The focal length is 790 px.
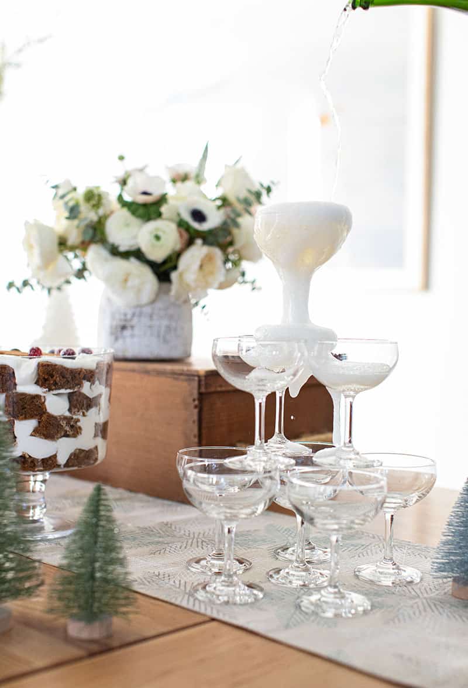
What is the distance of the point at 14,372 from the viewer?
101 centimetres

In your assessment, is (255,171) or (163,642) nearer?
(163,642)

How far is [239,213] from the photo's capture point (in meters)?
1.48

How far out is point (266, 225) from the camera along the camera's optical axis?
94 centimetres

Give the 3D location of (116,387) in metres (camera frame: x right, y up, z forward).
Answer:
(-0.22, -0.08, 1.44)

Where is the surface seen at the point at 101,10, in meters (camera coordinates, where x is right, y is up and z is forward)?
(-0.58, 1.46, 3.45)

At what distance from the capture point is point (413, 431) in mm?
2510

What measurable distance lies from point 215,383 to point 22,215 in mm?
2412

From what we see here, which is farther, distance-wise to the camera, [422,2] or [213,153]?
[213,153]

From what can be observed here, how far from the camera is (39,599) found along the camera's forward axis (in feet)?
2.50

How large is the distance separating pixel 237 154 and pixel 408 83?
88 centimetres

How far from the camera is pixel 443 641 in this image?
68 centimetres

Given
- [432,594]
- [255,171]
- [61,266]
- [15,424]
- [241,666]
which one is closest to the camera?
[241,666]

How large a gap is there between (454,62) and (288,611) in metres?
2.02

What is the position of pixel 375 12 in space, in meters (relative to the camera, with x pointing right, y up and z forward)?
(0.45, 1.06, 2.52)

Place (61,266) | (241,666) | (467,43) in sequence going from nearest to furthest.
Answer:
1. (241,666)
2. (61,266)
3. (467,43)

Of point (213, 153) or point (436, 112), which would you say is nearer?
point (436, 112)

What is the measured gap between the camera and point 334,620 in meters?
0.73

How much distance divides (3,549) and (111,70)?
10.4ft

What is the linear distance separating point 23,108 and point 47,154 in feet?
0.77

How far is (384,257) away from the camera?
8.33ft

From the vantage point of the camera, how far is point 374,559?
37.2 inches

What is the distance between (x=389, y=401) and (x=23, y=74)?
7.57 feet
